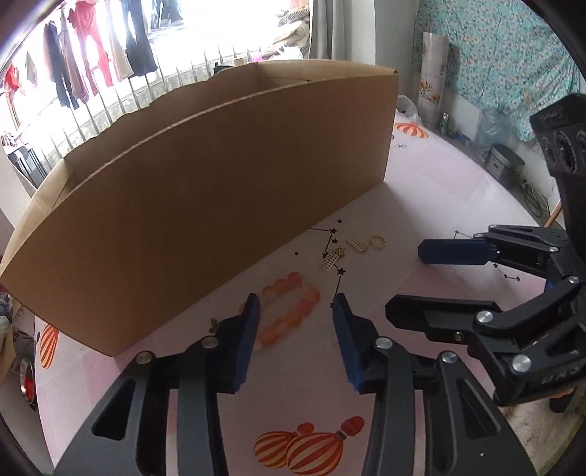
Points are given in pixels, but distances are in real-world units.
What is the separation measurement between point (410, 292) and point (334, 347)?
6.2 centimetres

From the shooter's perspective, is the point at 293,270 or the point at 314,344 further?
the point at 293,270

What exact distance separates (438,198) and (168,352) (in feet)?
0.866

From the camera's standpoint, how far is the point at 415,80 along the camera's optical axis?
1.105 m

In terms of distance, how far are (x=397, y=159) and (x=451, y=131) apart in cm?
160.5

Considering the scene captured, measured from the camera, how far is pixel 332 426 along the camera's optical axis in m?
0.090

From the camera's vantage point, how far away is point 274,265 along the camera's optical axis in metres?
0.157

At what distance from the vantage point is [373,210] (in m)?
0.181

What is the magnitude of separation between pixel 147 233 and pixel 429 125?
171.7 cm

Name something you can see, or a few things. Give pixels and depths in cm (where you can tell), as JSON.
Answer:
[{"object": "orange bead bracelet", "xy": [293, 312]}, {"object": "big cardboard box", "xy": [206, 191], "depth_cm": 9.6}, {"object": "rolled sheet", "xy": [434, 77], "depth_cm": 94.3}, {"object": "gold ring", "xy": [378, 242]}, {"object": "pot", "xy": [504, 165]}]

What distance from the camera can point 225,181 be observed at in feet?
0.327

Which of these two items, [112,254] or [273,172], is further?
[273,172]

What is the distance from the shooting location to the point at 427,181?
202 mm

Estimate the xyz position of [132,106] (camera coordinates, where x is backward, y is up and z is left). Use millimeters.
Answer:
(-1238, 1166, 1344)

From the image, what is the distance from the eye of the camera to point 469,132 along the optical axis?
1.090 m

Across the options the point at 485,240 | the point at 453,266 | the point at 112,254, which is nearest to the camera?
the point at 112,254

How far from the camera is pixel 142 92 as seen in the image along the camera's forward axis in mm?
1219

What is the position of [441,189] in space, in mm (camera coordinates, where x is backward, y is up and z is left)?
(-193, 60, -154)
